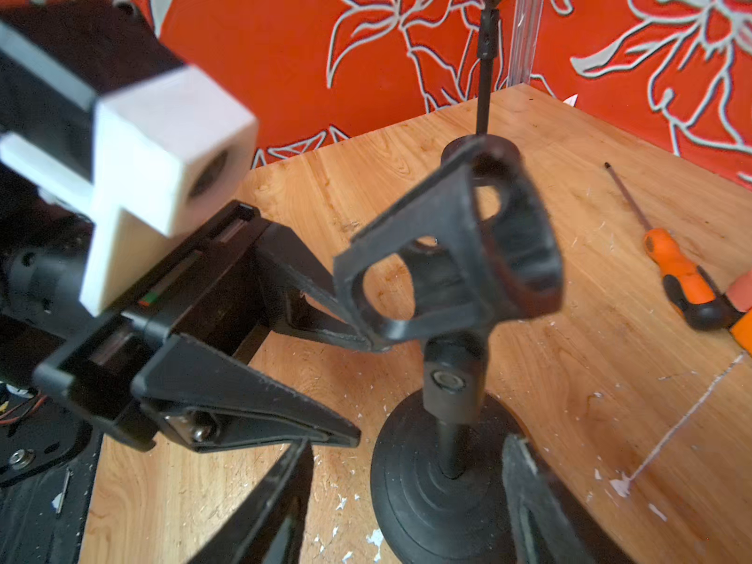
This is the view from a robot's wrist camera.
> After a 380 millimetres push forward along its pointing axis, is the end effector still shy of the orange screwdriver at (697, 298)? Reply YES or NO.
NO
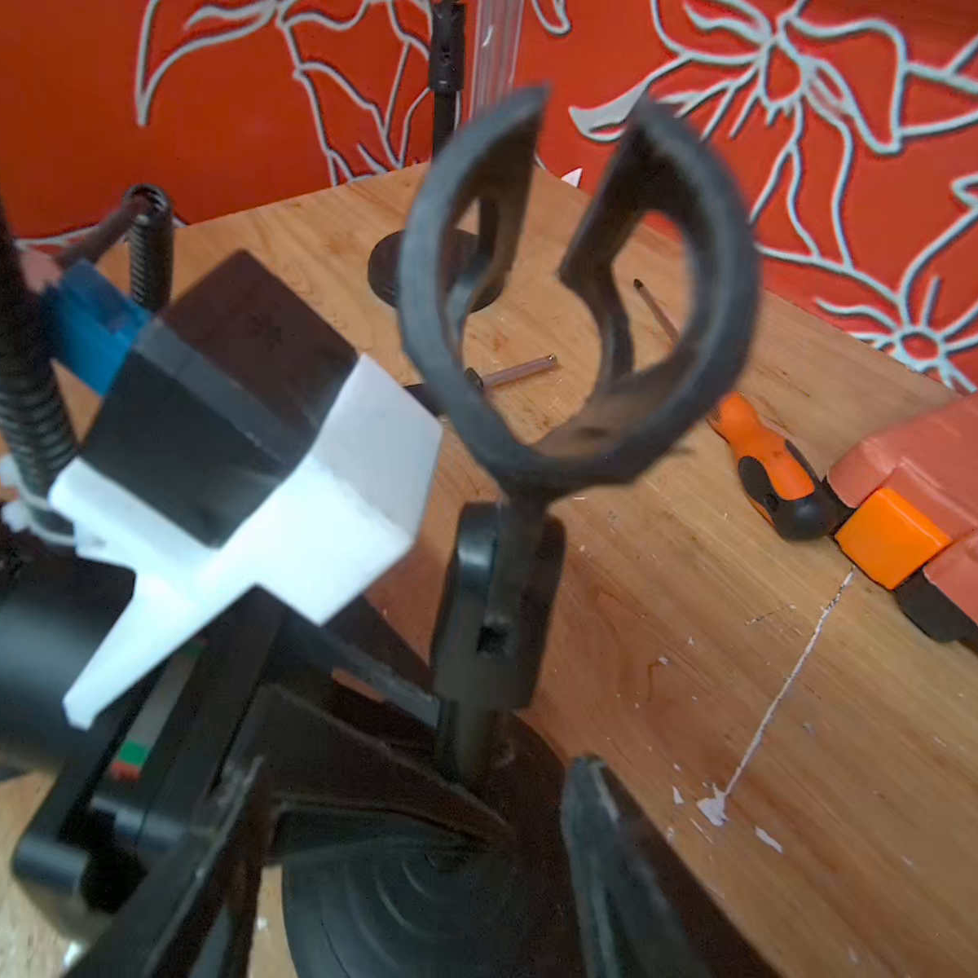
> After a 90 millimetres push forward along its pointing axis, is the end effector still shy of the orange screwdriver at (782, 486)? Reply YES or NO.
YES
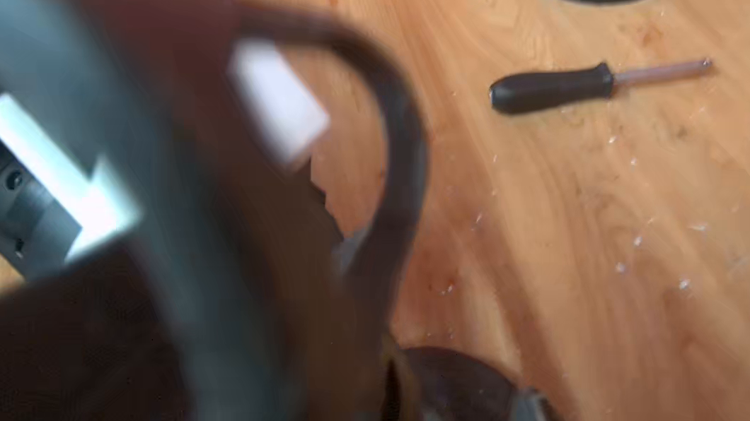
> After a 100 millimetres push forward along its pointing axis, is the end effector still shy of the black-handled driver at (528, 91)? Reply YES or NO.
YES
